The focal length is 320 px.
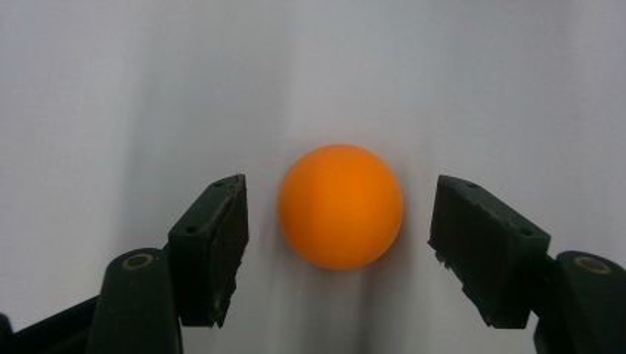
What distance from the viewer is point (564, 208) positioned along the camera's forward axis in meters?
0.120

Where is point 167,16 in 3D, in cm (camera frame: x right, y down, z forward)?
(-6.6, -7.2, 14.4)

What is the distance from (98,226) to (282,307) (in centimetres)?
8.5

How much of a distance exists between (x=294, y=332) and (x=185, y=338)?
0.042 m

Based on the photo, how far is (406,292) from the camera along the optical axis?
12.1 cm

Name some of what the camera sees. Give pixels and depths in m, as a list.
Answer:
- orange ball (340, 205): 0.089 m

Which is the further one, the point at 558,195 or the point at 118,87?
the point at 118,87

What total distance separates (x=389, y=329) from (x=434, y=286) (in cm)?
2.4

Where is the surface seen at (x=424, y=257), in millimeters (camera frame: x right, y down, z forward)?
(43, 31, 122)

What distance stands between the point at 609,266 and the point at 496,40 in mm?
101

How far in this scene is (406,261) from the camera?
123 mm

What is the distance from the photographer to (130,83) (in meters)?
0.141

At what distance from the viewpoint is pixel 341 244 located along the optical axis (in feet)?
0.300

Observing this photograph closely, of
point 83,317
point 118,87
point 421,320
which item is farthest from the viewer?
point 118,87

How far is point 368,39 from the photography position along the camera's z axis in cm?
13.5

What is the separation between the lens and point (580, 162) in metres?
0.122

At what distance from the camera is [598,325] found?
1.91 inches

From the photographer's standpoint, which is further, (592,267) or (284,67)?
(284,67)
